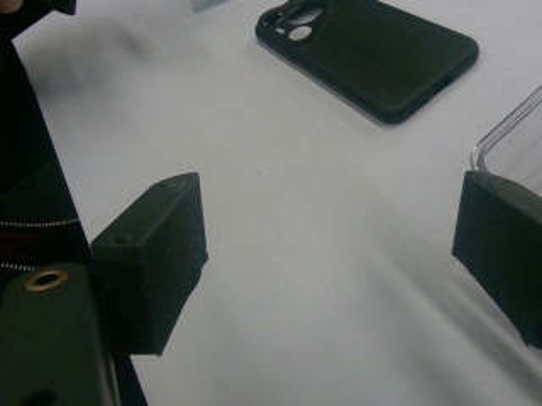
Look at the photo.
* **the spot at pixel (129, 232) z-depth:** 7 cm
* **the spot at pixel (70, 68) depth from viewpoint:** 40 cm
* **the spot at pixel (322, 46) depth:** 25 cm
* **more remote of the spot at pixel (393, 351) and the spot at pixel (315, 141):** the spot at pixel (315, 141)
